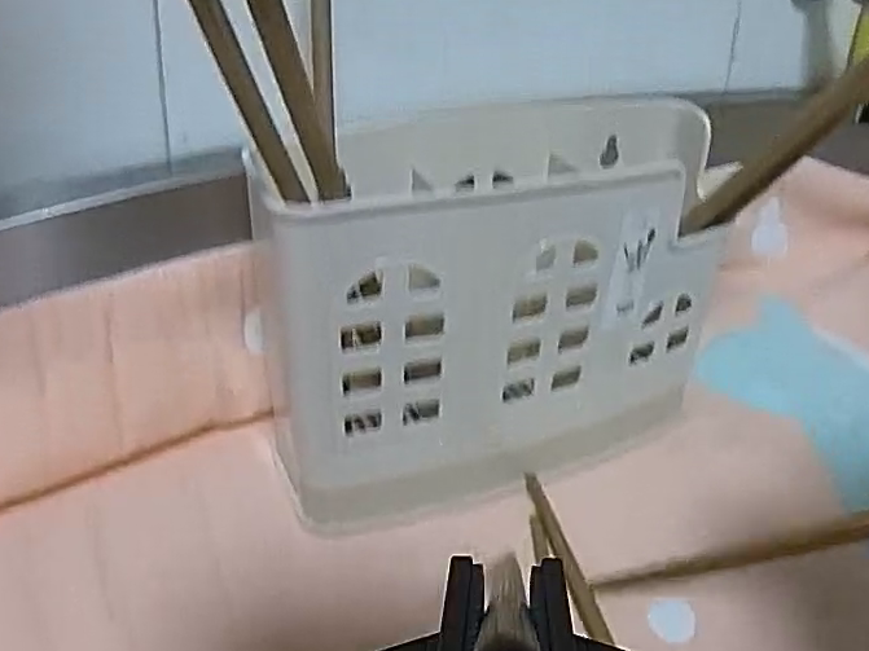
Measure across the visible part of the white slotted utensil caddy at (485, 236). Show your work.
Real size ≈ 15.1 cm
Edge pixels: (464, 108), (524, 472)
Size in the image = sqrt((524 - 464)^2 + (472 - 108)^2) = 369 px
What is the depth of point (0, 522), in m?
0.289
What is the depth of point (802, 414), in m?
0.397
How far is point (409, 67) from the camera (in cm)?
35.3
